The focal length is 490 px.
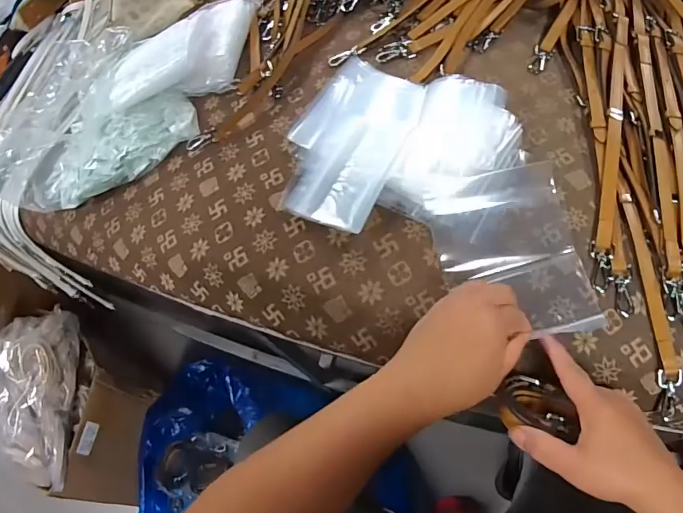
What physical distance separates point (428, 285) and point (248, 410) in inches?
27.37

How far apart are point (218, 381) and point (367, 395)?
2.729ft

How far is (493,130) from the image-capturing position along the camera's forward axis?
1.457ft

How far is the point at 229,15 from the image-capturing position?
598mm

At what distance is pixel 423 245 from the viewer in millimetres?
435

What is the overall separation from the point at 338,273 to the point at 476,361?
0.549 feet

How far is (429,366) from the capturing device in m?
0.31

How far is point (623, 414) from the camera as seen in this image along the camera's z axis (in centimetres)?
27.4

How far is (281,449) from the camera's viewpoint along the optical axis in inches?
12.00

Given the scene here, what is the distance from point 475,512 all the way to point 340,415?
0.72 meters

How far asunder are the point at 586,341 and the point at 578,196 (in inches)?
5.81

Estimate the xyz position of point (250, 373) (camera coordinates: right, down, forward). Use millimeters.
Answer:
(-210, 252, 1066)

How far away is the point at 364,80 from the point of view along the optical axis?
516mm

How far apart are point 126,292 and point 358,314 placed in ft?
2.93

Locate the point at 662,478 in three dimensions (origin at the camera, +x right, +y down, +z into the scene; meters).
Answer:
(0.202, 0.148, 0.247)

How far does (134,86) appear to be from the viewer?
0.54 m

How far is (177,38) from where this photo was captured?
53.0 centimetres

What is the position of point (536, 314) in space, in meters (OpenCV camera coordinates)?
(0.160, 0.048, 0.379)
